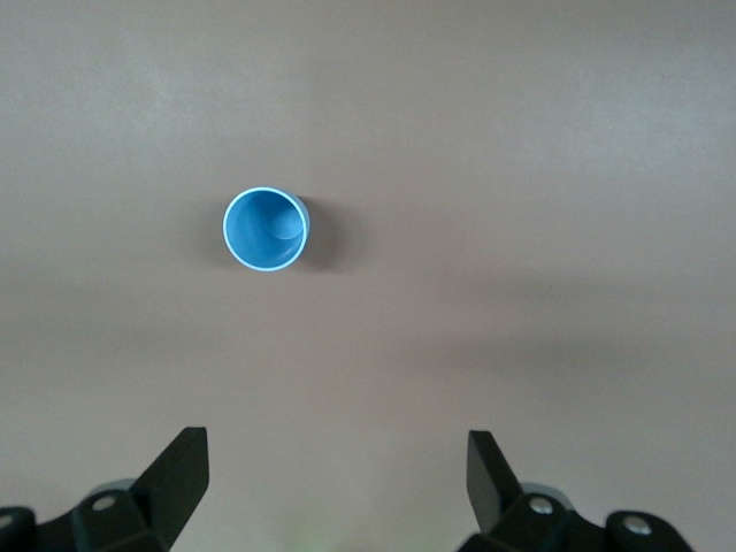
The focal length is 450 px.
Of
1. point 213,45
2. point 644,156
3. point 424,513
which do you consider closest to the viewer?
point 213,45

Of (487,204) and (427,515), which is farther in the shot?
(427,515)

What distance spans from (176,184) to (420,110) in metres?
0.289

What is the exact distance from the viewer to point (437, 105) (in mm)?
491

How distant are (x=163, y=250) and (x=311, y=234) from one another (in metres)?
0.176

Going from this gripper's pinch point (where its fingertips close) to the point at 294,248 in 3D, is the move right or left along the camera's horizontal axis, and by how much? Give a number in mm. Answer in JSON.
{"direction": "left", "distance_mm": 70}

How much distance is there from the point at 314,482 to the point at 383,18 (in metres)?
0.573

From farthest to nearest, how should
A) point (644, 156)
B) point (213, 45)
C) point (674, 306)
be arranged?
point (674, 306) > point (644, 156) > point (213, 45)

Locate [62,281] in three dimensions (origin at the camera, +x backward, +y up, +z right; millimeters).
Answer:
(-532, -4, -372)

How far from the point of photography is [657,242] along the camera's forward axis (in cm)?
52.7

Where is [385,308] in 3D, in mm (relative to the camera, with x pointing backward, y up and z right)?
(-545, -38, 18)

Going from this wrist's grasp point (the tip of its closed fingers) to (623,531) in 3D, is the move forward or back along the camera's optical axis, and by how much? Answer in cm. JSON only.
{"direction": "back", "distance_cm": 7.0}

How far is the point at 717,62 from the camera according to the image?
0.482 meters

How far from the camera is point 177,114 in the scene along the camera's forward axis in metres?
0.490

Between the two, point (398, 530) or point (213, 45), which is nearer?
point (213, 45)

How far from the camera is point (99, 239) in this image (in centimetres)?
52.1

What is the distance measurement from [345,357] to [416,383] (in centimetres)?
9.7

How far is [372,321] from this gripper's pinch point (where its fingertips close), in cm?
38.5

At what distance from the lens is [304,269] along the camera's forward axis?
0.533m

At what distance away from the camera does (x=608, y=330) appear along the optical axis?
552 millimetres

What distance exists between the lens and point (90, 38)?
1.544 feet

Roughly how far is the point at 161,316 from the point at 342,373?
233 millimetres

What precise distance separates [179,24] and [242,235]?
238mm

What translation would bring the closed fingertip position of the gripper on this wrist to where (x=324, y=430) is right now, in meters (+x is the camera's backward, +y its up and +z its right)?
(-0.417, -0.140, -0.049)

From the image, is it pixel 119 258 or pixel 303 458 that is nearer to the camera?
pixel 119 258

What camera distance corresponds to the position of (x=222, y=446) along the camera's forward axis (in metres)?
0.585

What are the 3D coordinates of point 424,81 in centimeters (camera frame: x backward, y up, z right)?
(-48.5, 21.5, 5.9)
